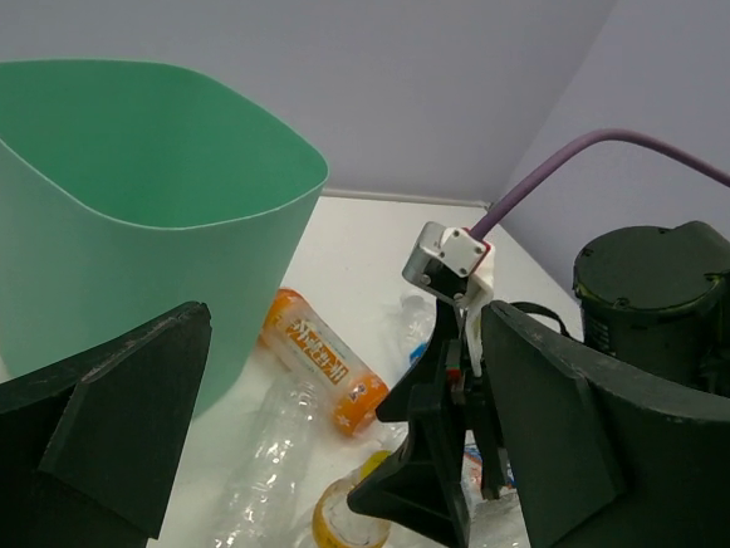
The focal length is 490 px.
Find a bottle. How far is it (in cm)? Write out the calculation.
Location: (258, 500)
Edge pixels: (243, 458), (300, 481)
Size in pixels = sqrt((300 - 243)^2 + (481 - 458)^2) = 61 px
Physical size: about 5.4 cm
Distance from the camera = focal length * physical size / size in pixels = 490 * 5.4 / 61 = 43.4 cm
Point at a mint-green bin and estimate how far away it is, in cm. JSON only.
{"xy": [138, 190], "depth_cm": 47.4}
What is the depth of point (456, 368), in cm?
25.6
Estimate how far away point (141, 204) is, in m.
0.48
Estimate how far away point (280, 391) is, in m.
0.47
